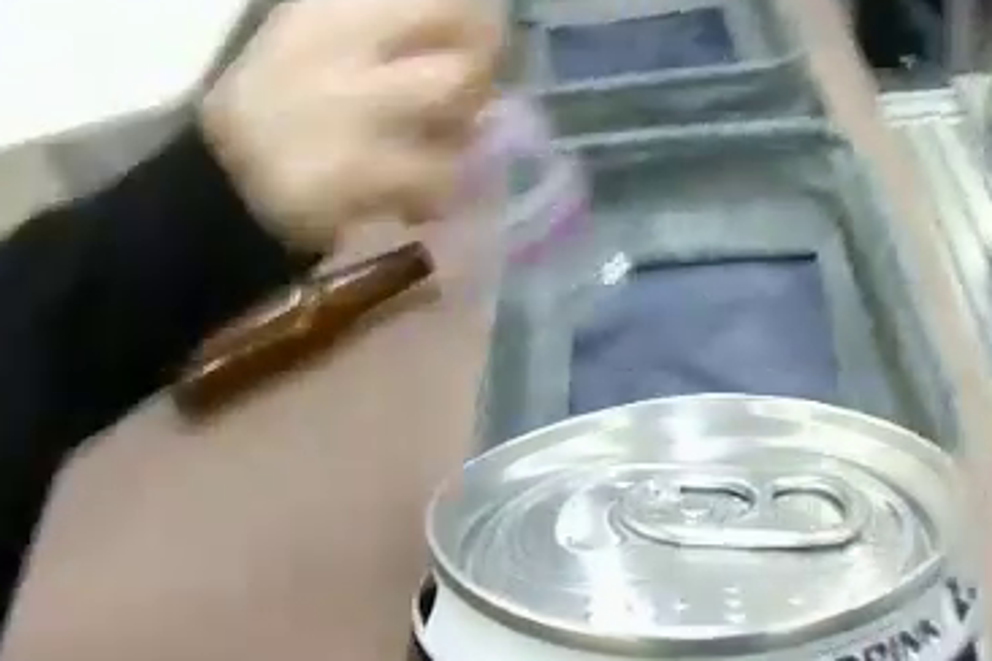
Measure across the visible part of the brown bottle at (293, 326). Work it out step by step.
True size ≈ 19.5 cm
Edges: (172, 392), (427, 254)
Size in pixels = √((427 - 172)² + (392 - 254)²) = 290 px
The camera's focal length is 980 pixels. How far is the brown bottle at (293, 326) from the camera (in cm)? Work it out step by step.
Depth = focal length × true size / size in pixels = 980 × 19.5 / 290 = 65.9 cm
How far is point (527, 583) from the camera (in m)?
0.102
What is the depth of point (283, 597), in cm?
52.0
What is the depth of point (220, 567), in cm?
54.1
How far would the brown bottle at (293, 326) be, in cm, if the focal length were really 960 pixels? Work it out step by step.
Depth = focal length × true size / size in pixels = 960 × 19.5 / 290 = 64.6 cm
